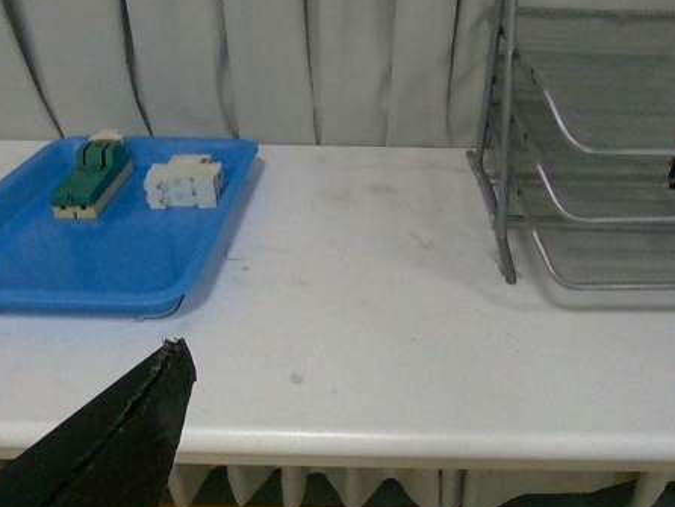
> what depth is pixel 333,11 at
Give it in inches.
25.8 inches.
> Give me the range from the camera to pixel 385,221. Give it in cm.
63.1 centimeters.
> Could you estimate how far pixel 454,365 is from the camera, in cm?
45.6 centimeters.
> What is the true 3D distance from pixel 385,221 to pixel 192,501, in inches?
32.0 inches.
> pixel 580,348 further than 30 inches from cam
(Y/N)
N.
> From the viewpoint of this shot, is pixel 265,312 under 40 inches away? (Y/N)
Y.
